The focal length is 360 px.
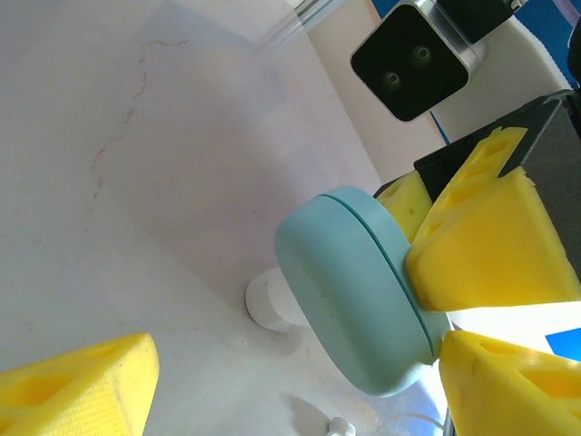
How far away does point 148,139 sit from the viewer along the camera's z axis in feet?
0.782

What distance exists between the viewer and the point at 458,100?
0.159m

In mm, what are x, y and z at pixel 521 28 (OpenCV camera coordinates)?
(88, -72, 134)

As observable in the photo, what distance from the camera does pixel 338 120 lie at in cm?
61.5

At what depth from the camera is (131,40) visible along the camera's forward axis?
26.8 centimetres

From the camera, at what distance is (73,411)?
6.2 centimetres

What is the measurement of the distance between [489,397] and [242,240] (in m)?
0.217

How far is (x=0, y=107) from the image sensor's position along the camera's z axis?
16.9 centimetres

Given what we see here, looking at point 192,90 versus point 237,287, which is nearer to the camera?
point 237,287

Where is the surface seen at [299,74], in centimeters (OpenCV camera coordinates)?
(1.3, -22.2, 55.4)

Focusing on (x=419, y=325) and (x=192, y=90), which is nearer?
(x=419, y=325)

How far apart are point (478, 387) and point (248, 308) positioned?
0.182 metres

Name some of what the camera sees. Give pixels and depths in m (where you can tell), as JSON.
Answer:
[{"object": "blue case", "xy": [349, 291], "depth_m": 0.089}, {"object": "white bud", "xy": [340, 426]}]

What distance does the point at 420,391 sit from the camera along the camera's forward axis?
1.359 feet

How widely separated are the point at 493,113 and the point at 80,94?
221 millimetres

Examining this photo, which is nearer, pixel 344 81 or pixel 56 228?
pixel 56 228

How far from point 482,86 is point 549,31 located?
0.613 m

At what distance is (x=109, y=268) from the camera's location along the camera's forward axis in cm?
17.8
